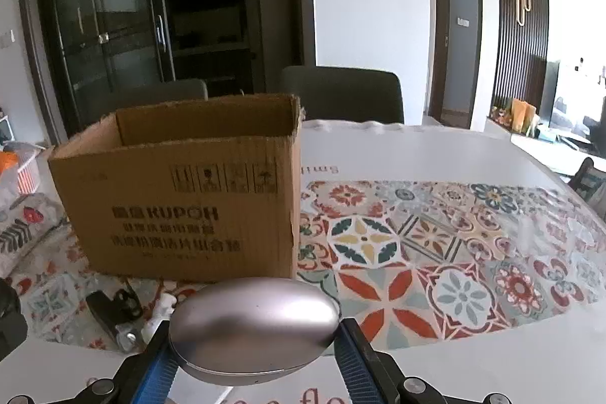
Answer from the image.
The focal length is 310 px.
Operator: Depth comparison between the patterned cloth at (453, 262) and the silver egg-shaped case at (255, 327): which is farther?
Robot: The patterned cloth
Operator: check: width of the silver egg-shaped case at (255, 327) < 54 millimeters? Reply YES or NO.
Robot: YES
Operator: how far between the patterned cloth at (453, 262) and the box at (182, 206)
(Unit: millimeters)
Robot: 297 millimeters
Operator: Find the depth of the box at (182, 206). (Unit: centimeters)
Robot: 24.6 centimeters
